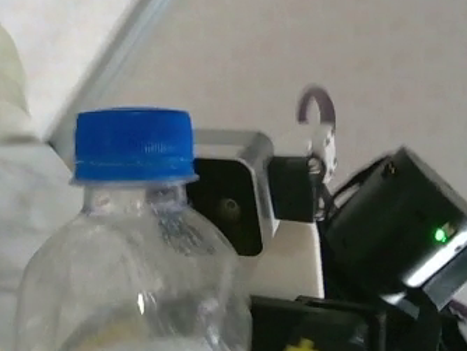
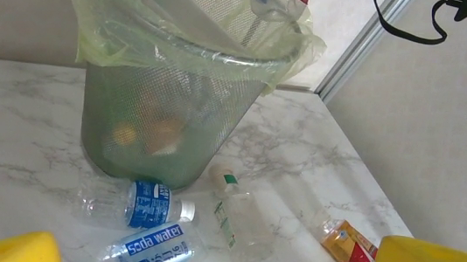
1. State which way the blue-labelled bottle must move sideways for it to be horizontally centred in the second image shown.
right
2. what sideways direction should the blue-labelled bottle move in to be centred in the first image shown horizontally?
right
